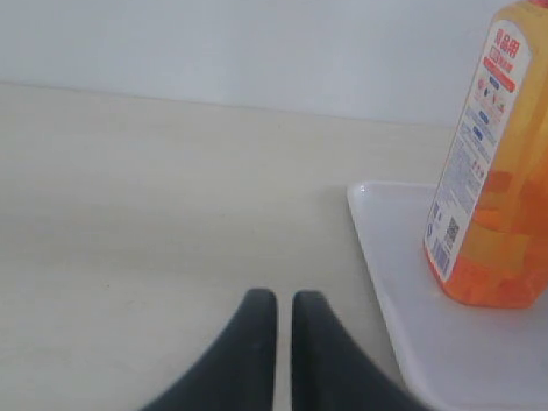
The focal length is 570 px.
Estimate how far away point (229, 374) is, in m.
0.08
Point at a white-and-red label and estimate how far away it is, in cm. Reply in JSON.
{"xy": [506, 56], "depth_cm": 34.8}
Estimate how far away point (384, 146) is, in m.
0.63
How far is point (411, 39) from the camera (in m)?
0.64
